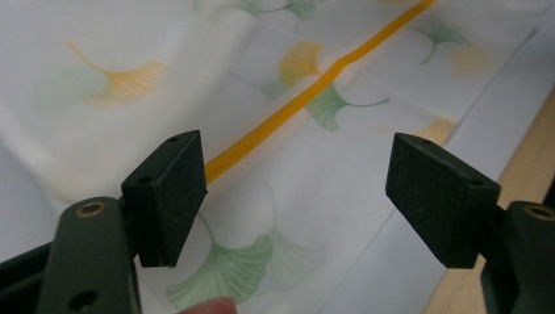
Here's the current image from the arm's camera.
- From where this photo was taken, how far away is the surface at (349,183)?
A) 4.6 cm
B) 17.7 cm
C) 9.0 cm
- B
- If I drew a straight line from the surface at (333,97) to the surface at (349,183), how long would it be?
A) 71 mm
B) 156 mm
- A
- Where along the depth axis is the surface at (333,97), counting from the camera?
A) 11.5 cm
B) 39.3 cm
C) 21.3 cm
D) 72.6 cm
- C
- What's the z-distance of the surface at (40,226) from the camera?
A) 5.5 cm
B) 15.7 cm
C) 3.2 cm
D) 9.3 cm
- B
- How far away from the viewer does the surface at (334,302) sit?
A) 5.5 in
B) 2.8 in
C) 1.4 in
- A
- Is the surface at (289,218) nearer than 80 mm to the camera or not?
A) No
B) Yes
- A
